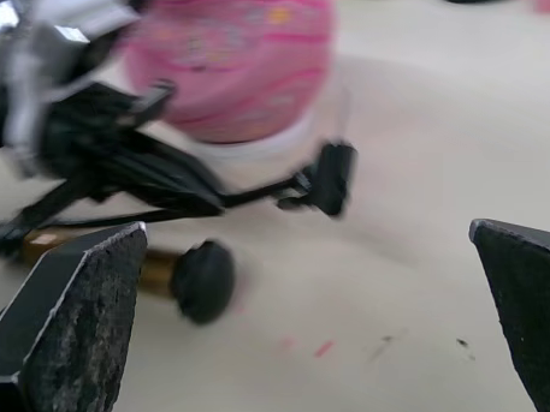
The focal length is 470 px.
(1) the depth at the spot at (259, 274)? Report lengths in m.
Solution: about 0.287 m
(2) For this image, determine the depth of the spot at (111, 249). Report lengths in m.
Solution: about 0.081 m
(3) Let me know the depth of the spot at (271, 333). Report lengths in m.
Solution: about 0.254 m
(4) Does the spot at (57, 115) lie farther from the camera than the spot at (226, 17)?
Solution: no
(5) Depth estimate for the spot at (77, 83), please. Report lengths in m.
Solution: about 0.242 m
